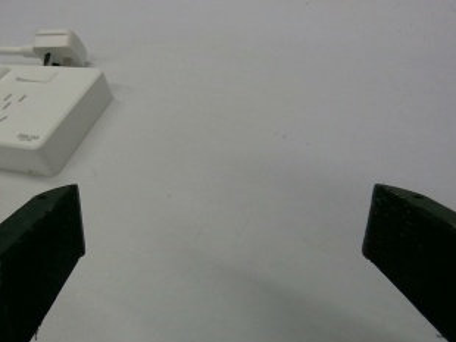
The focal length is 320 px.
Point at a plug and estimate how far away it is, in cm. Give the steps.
Position in the image: (58, 46)
Endpoints: (33, 46), (84, 48)
Apparent size = sqrt((84 - 33)^2 + (48 - 46)^2) = 51 px
Physical size ≈ 4.0 cm
Distance = focal length * physical size / apparent size = 320 * 4.0 / 51 = 25.1 cm
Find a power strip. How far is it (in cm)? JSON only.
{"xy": [2, 116], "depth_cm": 20.6}
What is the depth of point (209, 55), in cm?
27.4
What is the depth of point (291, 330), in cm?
12.5
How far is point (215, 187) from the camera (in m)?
0.177
